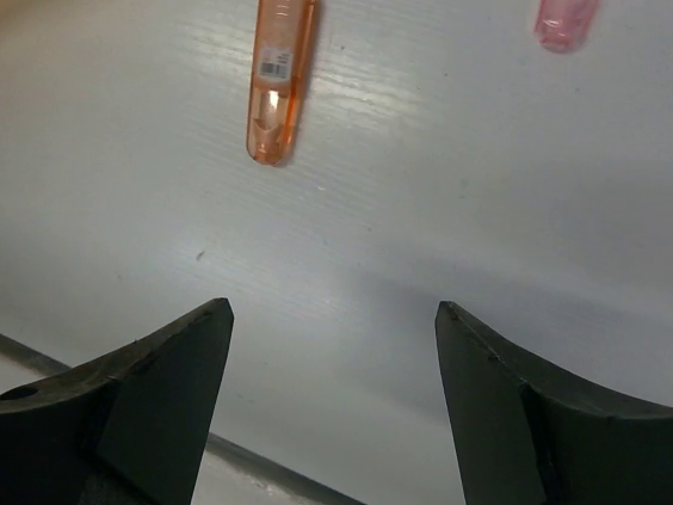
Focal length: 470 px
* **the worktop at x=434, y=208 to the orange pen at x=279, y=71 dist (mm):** 99
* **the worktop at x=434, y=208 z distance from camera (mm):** 229
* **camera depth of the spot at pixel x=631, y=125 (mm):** 200
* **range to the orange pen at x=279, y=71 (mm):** 222
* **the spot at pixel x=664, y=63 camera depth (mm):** 193
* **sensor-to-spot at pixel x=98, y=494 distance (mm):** 75
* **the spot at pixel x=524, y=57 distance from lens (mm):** 206
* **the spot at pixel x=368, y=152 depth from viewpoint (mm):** 232
